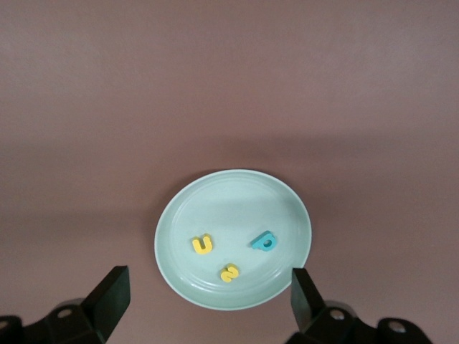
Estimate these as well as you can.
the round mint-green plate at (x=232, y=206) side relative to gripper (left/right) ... right
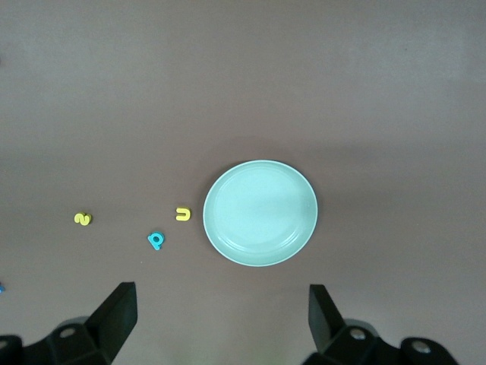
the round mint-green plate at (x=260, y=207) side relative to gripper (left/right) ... right
